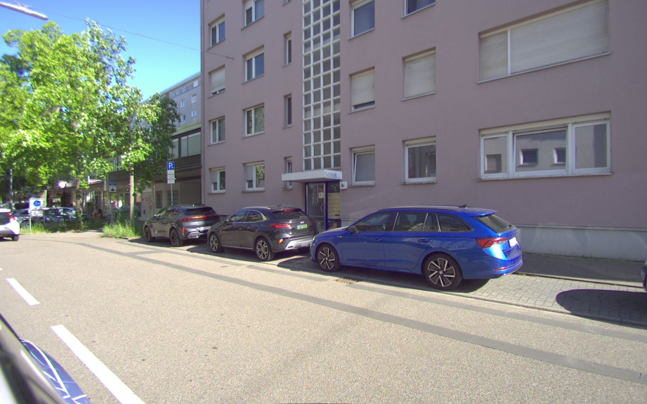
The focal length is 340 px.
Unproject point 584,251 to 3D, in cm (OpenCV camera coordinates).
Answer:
(642, 119, 812)

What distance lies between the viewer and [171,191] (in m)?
28.3

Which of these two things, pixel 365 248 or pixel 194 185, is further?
pixel 194 185

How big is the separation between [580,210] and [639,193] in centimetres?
111

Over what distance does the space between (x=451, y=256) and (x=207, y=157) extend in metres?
16.8

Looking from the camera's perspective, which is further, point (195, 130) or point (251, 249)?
point (195, 130)

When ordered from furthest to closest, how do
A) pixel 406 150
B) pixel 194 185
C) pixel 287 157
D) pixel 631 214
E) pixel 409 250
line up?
1. pixel 194 185
2. pixel 287 157
3. pixel 406 150
4. pixel 631 214
5. pixel 409 250

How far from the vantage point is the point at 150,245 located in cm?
1413

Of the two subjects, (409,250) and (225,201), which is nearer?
(409,250)

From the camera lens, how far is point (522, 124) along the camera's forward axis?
9156 mm

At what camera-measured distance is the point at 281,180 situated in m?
15.3

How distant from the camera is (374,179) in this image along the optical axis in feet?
40.6

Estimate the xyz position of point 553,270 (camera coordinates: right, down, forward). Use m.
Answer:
(4.88, 1.40, 6.97)

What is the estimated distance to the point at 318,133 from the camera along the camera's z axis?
15.3m

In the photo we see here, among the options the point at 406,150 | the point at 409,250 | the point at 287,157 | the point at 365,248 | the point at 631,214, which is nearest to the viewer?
the point at 409,250

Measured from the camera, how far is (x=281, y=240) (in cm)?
888

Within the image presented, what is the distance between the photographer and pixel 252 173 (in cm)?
1707

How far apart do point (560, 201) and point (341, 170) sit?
701 centimetres

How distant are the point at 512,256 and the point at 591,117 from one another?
5.01 m

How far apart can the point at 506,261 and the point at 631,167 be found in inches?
189

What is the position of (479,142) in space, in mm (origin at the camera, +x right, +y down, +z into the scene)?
(4659, -1655, 9729)

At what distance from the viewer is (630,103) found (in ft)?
24.7

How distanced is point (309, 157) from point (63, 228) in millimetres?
17869
